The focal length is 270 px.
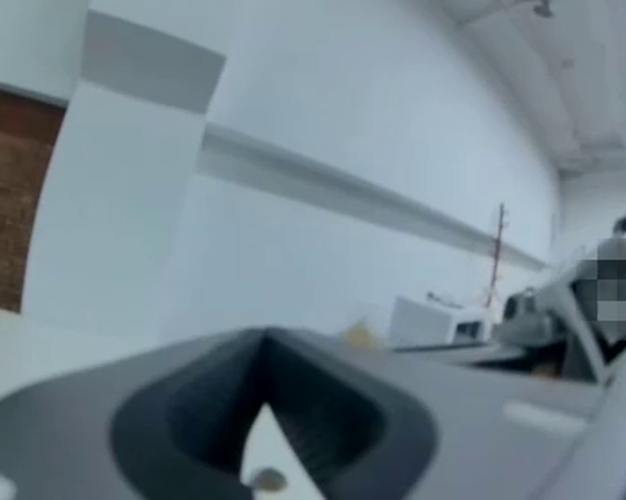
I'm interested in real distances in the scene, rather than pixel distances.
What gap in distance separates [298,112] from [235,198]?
0.424 m

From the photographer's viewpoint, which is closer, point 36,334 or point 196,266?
point 36,334

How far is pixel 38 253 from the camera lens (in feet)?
1.717

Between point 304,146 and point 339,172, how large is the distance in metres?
0.313

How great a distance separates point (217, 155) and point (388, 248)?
3.491 ft

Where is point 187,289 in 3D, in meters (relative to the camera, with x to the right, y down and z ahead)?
(-0.465, 0.163, 0.959)

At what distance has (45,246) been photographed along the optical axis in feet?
1.747

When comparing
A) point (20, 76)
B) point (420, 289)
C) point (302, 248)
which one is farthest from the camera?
point (420, 289)

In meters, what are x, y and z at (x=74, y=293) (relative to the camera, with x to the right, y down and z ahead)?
(-0.658, 0.155, 0.595)

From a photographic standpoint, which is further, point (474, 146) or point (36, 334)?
point (474, 146)

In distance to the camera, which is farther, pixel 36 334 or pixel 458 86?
pixel 458 86

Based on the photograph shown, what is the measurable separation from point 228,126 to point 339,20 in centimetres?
85.1

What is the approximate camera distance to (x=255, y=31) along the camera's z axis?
80.9 cm

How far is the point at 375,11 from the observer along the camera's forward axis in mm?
1169

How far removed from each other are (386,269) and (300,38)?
1.270 metres

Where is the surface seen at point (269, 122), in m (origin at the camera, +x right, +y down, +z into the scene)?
(-0.146, -0.458, 0.891)

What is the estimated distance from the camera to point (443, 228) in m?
1.905

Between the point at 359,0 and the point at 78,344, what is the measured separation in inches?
75.69

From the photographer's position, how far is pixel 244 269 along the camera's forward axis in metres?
1.083

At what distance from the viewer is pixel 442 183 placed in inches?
61.22

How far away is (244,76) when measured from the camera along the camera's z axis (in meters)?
0.812

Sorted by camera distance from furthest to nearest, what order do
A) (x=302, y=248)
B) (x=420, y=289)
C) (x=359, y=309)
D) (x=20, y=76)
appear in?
(x=420, y=289) → (x=359, y=309) → (x=302, y=248) → (x=20, y=76)

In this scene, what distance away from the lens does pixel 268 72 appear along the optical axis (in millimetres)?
863
